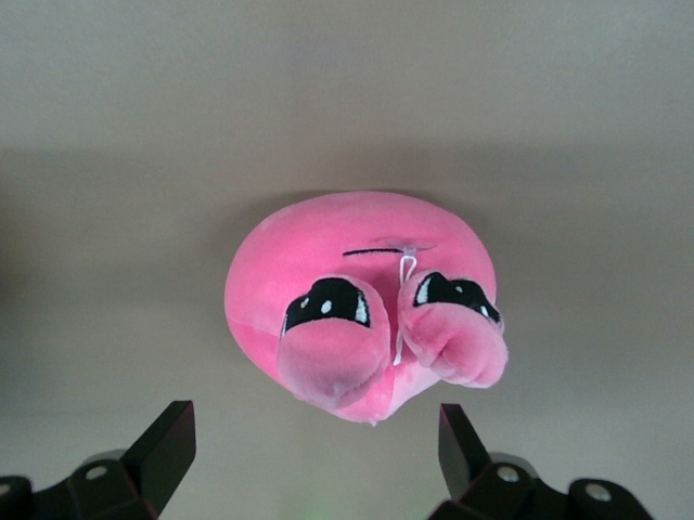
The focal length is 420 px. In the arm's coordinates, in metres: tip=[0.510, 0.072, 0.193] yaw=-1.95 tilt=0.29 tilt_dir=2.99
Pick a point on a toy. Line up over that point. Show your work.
Toy: pixel (325, 260)
Where the gripper would land: (321, 397)
Gap right in the image ≈ 0.005 m
Gap up in the image ≈ 0.031 m
Image right, in the arm's axes = (cos(yaw), sin(yaw)) = (cos(-1.95), sin(-1.95)) = (-0.370, -0.929)
Image up, in the arm's axes = (-sin(yaw), cos(yaw)) = (0.929, -0.370)
Move = gap right × image right + gap up × image up = 0.005 × (-0.370, -0.929) + 0.031 × (0.929, -0.370) = (0.027, -0.016) m
Target = tip + move = (0.510, 0.072) + (0.027, -0.016) = (0.537, 0.056) m
Length of the move = √(0.027² + (-0.016)²) = 0.031 m
Lined up before the move (within 0.02 m)? 0.031 ≥ 0.02, so no
